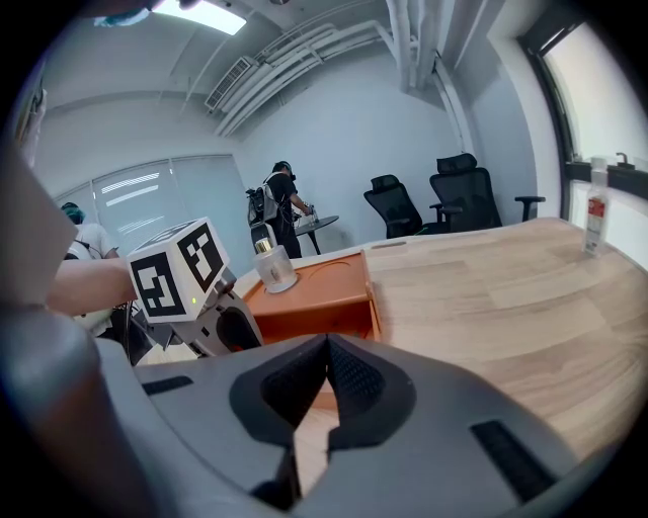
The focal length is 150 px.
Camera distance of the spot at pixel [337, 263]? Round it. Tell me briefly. 1 foot from the camera.
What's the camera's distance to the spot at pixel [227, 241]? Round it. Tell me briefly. It's 7 feet away.
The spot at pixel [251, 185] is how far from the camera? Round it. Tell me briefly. 8 feet from the camera.
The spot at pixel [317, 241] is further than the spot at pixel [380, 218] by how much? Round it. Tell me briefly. Around 2 feet, I think.
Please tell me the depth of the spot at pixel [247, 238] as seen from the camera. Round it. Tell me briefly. Somewhere near 8 feet.
